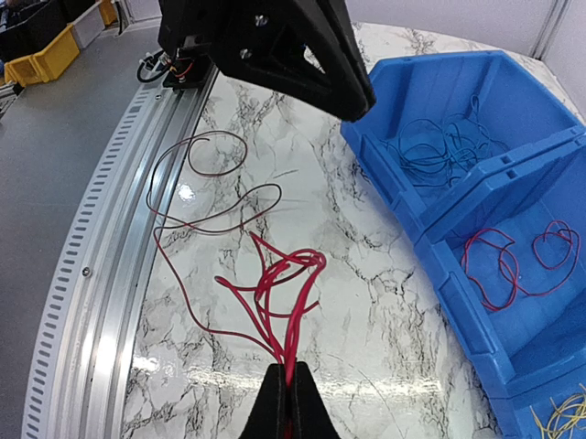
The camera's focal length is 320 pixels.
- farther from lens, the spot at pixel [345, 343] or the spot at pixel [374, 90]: The spot at pixel [374, 90].
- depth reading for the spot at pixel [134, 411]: 21.8 centimetres.
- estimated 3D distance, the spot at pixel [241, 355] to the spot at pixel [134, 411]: 11.3 centimetres.
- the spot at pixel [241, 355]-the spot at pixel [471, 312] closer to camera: The spot at pixel [471, 312].
